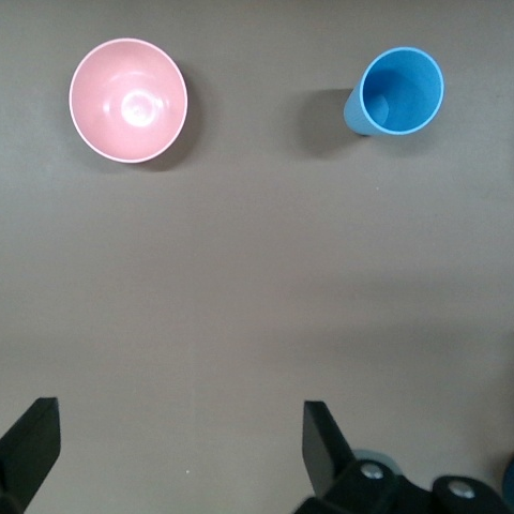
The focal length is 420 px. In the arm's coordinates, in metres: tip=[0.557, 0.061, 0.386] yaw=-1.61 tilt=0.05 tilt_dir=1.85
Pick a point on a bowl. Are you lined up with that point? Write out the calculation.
Bowl: pixel (127, 90)
Going straight down, the gripper lands at: (214, 266)
Error right in the image: about -0.104 m
Error up in the image: about 0.219 m
Image right, in the arm's axes = (cos(yaw), sin(yaw)) = (cos(-1.61), sin(-1.61)) = (-0.039, -0.999)
Image up, in the arm's axes = (-sin(yaw), cos(yaw)) = (0.999, -0.039)
Move = error right * image right + error up * image up = -0.104 * (-0.039, -0.999) + 0.219 * (0.999, -0.039) = (0.223, 0.095) m
New position = tip + move = (0.557, 0.061) + (0.223, 0.095) = (0.780, 0.156) m
Length of the move = sqrt(0.223^2 + 0.095^2) = 0.242 m
Lined up (within 0.02 m)? 0.242 >= 0.02, so no
